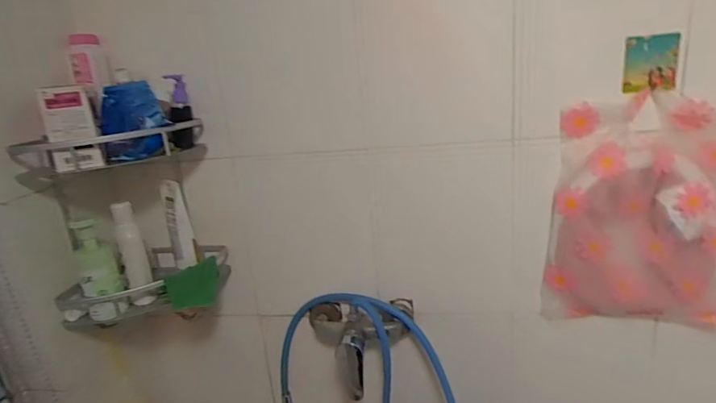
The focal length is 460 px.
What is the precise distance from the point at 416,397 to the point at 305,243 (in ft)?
1.289

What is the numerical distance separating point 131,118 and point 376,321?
0.536m

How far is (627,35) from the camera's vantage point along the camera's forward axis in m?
0.704

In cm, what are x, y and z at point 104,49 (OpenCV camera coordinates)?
(-43.8, -26.3, 79.8)

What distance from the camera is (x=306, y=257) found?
0.930 m

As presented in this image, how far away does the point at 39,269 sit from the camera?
694 mm

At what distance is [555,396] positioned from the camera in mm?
954

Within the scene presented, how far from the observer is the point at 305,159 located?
0.878m

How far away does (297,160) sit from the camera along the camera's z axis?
0.880 meters

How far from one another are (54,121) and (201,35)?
0.296 m

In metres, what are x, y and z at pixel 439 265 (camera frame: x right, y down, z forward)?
(0.156, 0.122, 0.880)

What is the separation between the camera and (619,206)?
74.8 centimetres

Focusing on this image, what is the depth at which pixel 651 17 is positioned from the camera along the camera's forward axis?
694 millimetres

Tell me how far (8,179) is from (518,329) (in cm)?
89.0

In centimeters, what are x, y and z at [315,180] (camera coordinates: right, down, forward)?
(-8.1, -4.0, 89.0)

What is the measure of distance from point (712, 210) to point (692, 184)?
0.176 ft

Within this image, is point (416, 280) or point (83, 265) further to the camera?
point (416, 280)

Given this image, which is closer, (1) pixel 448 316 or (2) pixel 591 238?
(2) pixel 591 238

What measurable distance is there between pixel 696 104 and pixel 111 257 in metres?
0.950

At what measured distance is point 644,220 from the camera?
745mm

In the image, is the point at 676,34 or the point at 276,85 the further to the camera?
the point at 276,85
